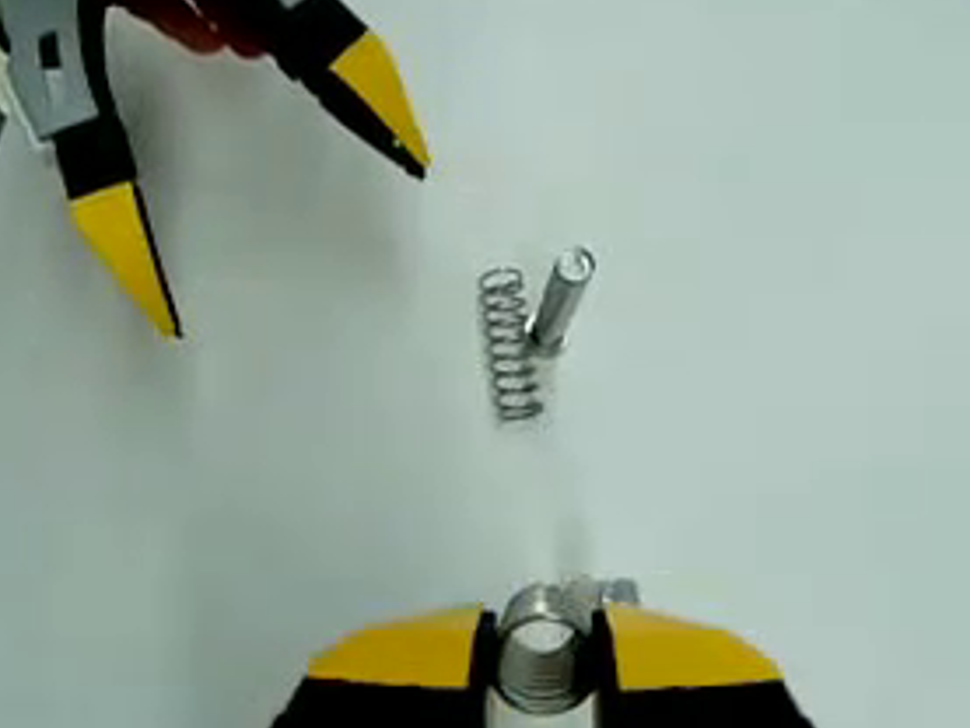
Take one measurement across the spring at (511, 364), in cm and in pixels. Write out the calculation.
Actual size ≈ 5.5 cm
Edge pixels: (496, 269), (521, 421)
Apparent size = √((521 - 496)² + (421 - 269)²) = 154 px
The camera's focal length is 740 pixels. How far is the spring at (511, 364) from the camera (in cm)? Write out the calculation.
Distance = focal length · actual size / apparent size = 740 · 5.5 / 154 = 26.4 cm
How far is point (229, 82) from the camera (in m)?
0.290
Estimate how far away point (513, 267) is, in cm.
27.0
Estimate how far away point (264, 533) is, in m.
0.215
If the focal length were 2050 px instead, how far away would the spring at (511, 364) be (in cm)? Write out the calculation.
Distance = focal length · actual size / apparent size = 2050 · 5.5 / 154 = 73.2 cm
